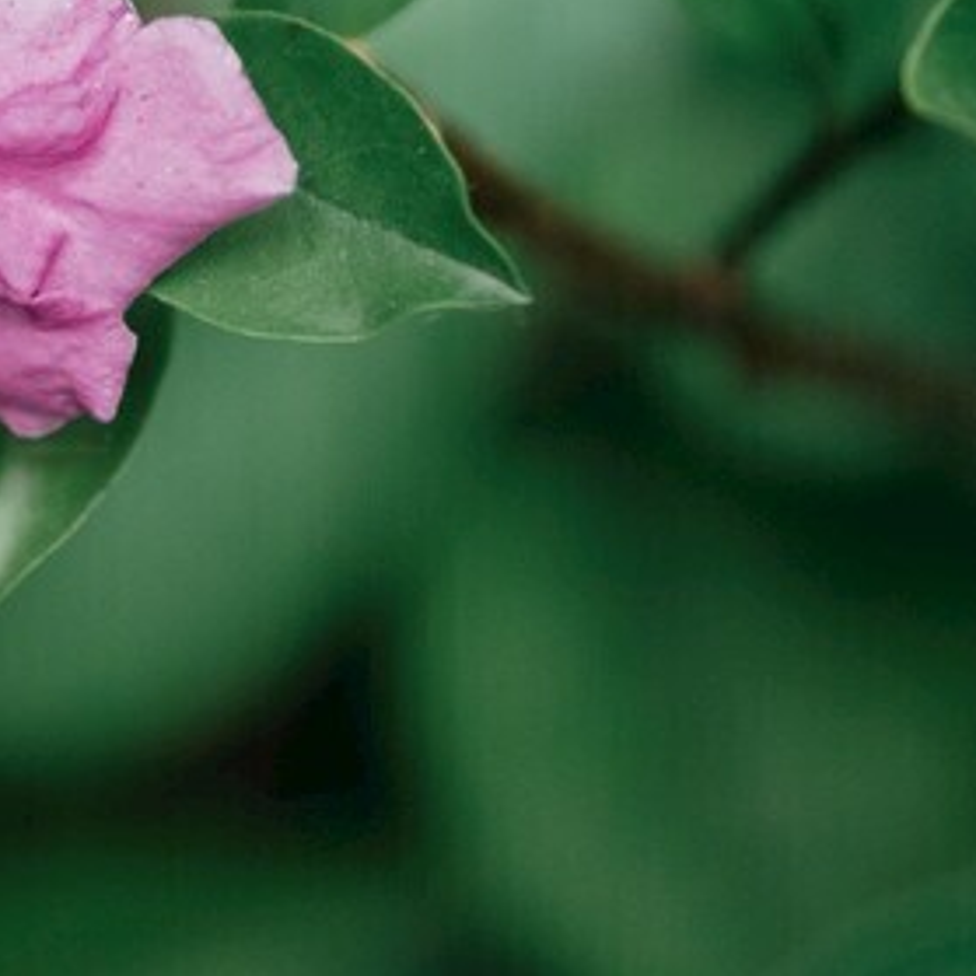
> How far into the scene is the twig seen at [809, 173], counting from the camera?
26.8 centimeters
